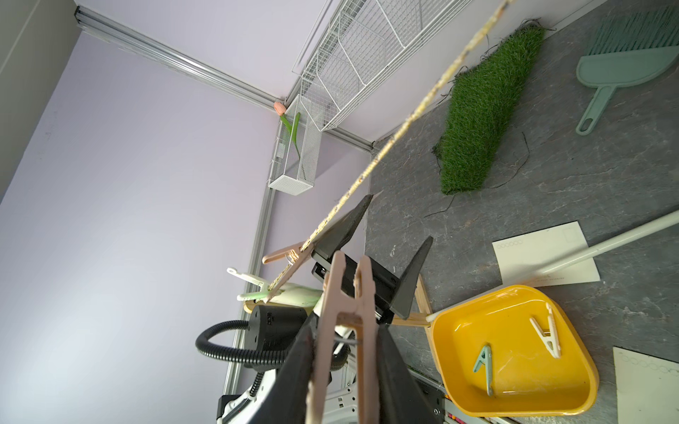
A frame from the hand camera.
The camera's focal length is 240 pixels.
The range from the camera to the point at x=543, y=319 is 40.9 cm.
For the point at x=256, y=307 versus the point at x=619, y=24, closer to the camera is the point at x=256, y=307.
Seen from the camera, the point at x=430, y=151 lies at a depth of 72.7 cm.
